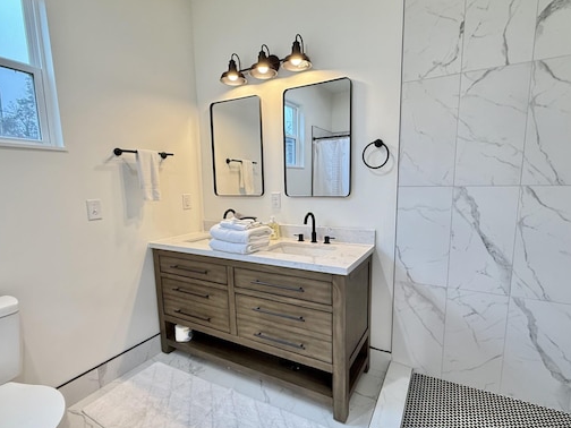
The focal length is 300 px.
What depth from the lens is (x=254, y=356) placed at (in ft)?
6.79

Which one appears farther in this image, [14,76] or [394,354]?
[394,354]

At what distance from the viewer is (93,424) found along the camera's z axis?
5.49 ft

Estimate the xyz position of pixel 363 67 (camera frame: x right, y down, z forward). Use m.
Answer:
(0.49, -0.92, 1.92)

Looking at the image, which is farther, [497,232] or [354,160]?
[354,160]

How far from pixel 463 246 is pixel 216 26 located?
238 centimetres

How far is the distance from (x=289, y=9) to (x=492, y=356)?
8.43 feet

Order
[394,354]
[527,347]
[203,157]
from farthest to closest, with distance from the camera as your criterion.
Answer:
[203,157] → [394,354] → [527,347]

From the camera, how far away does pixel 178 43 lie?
2.43 m

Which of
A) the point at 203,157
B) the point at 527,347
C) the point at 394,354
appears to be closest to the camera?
the point at 527,347

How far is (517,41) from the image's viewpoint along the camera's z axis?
5.01 ft

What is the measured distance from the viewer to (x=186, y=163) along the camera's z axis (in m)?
2.54

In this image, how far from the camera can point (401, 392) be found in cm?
174

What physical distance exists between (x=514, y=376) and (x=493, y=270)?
0.64 meters

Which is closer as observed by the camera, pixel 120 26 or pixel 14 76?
pixel 14 76

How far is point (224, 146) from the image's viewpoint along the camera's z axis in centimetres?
252

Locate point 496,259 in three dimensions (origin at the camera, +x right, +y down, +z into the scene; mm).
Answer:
(1206, 265, 1663)

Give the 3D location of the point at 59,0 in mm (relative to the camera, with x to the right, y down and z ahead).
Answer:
(-1250, -1180, 1765)

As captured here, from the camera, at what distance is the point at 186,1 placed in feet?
8.14

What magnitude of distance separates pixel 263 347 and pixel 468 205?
149 cm

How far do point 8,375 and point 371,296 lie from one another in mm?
2003

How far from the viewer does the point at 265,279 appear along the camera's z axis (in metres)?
1.77

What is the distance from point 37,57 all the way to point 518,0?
2.54 m
